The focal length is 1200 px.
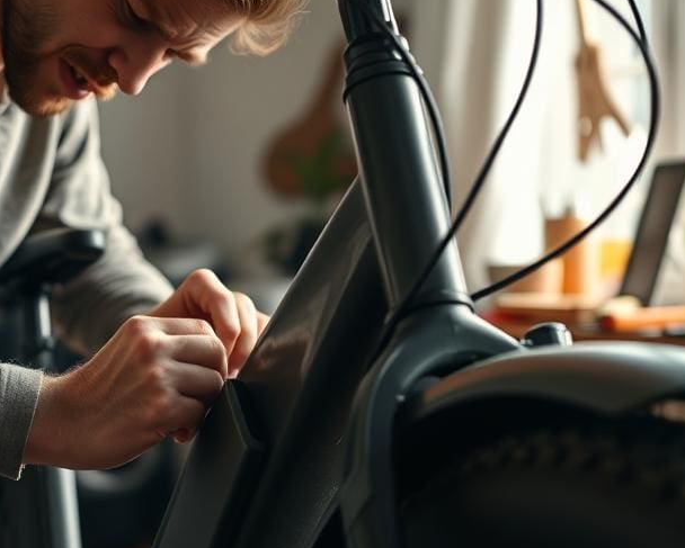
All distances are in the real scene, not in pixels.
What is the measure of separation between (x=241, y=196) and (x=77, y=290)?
2679mm

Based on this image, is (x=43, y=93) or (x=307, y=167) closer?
(x=43, y=93)

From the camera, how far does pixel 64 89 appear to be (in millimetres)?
1059

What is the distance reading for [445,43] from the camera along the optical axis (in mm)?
2557

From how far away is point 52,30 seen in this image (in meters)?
1.01

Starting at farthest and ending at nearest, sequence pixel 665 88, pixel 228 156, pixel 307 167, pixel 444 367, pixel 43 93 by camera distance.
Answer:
pixel 228 156, pixel 307 167, pixel 665 88, pixel 43 93, pixel 444 367

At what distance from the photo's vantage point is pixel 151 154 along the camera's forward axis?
4231mm

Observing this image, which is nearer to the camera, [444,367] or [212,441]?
[444,367]

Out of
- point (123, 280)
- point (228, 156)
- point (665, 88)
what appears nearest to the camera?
point (123, 280)

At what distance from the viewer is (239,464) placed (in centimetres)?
75

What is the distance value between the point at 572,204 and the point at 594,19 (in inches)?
16.2

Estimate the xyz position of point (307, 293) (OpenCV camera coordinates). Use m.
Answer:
(-0.02, 0.01, 0.74)

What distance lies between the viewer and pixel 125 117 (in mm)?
4171

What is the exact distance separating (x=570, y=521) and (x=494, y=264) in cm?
180

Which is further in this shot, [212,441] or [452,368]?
[212,441]

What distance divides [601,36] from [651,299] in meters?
0.72

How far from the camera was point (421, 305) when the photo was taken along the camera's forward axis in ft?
2.02

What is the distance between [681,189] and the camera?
2.03 m

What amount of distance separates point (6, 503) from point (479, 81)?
5.18ft

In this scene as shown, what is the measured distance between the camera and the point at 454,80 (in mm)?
2532

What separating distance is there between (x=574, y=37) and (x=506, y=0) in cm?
16

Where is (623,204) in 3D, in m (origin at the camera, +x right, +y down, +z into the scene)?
(0.57, -0.14, 2.48)

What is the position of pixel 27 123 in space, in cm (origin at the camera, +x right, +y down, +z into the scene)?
(-33, -16, 126)
